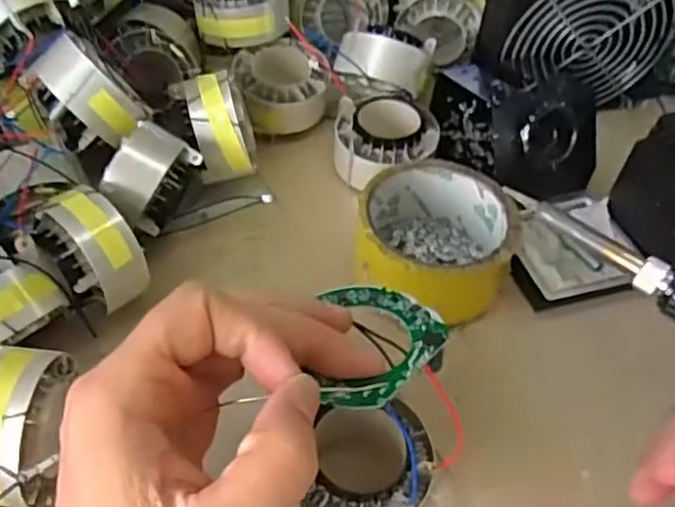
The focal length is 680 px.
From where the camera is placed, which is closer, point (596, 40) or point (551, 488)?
point (551, 488)

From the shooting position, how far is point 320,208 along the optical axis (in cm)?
43.3

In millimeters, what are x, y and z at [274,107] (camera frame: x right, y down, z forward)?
(-42, -97, 451)

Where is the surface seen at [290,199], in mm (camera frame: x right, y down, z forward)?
(-31, -35, 436)

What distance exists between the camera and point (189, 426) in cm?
22.8

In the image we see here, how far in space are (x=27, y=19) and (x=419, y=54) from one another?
24.1cm

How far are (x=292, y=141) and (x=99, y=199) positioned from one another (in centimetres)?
17.0

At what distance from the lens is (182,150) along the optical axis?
0.379m

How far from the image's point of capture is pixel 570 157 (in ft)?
1.312

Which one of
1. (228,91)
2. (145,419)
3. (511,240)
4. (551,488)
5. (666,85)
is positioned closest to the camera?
(145,419)

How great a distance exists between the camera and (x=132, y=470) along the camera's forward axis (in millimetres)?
187

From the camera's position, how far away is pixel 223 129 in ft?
1.317

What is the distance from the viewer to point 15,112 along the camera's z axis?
388mm

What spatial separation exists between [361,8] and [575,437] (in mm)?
344

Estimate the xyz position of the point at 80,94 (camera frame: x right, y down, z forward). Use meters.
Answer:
(-0.138, -0.085, 0.355)

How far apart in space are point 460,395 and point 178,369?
0.593 feet

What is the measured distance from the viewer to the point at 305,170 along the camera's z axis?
0.455 m

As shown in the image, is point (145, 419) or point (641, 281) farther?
point (641, 281)

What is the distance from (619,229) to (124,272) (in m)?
0.281

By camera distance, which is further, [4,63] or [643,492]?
[4,63]

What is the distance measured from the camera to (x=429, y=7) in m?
0.494

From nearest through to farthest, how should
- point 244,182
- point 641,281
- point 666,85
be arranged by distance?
1. point 641,281
2. point 244,182
3. point 666,85

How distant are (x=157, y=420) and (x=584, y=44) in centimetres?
38.5
